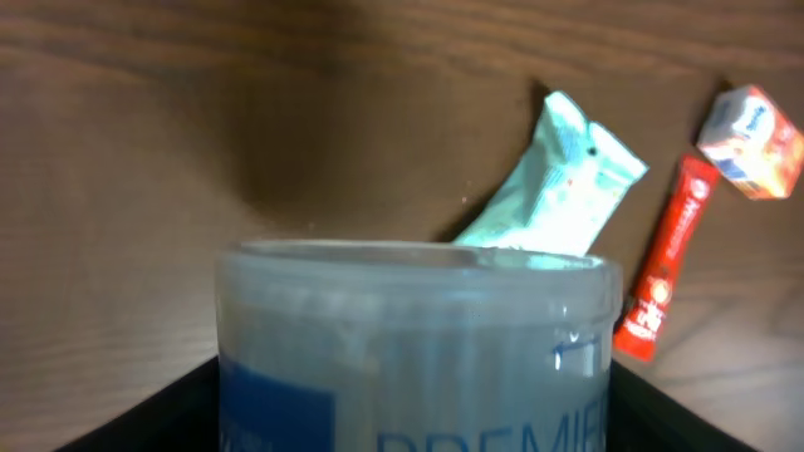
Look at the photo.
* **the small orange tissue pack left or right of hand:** right
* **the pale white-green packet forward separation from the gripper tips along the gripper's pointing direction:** 149 millimeters
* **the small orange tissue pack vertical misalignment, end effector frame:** up: 2 millimeters
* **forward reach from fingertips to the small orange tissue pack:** 210 millimeters
